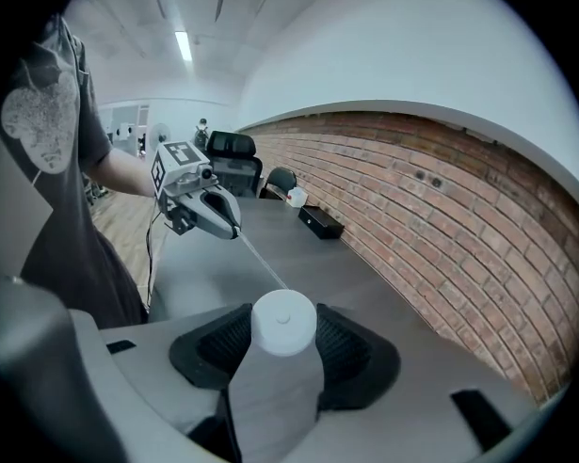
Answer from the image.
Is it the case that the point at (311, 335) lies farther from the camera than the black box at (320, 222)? no
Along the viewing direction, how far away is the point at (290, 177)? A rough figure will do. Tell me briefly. 114 centimeters or so.
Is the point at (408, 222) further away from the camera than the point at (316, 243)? no
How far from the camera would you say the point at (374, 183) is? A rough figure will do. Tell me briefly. Somewhere near 60 centimeters.
